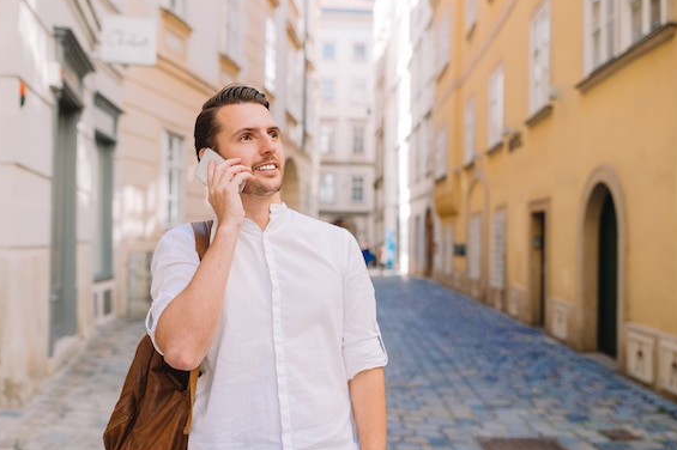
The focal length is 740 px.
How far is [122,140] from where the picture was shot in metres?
11.5

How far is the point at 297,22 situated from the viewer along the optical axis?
2473 centimetres

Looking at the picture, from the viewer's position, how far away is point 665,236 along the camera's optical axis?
6886mm

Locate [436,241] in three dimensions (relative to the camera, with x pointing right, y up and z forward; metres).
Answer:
(3.19, -0.53, 23.96)

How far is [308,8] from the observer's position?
27870 mm

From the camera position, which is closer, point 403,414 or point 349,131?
point 403,414

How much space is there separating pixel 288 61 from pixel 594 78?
14.8m

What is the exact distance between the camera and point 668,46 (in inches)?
268

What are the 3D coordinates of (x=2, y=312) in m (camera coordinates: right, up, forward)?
(-2.59, -0.68, 5.70)

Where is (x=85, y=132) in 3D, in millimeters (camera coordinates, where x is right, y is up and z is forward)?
(-3179, 1168, 9260)

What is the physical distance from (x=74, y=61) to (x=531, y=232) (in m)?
7.68

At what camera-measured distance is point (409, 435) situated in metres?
5.36

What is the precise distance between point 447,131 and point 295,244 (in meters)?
20.2

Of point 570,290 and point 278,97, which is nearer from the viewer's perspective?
point 570,290

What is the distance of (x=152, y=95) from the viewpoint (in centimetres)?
1233

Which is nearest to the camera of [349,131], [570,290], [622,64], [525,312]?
[622,64]

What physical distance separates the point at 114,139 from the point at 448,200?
460 inches

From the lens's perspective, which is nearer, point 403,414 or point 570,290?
point 403,414

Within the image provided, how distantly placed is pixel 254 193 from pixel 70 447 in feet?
12.3

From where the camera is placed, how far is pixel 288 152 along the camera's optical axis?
2212 cm

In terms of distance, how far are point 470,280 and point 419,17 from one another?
44.7 feet

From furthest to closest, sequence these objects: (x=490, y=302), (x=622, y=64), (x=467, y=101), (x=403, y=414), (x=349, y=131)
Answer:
(x=349, y=131)
(x=467, y=101)
(x=490, y=302)
(x=622, y=64)
(x=403, y=414)

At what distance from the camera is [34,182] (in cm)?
648
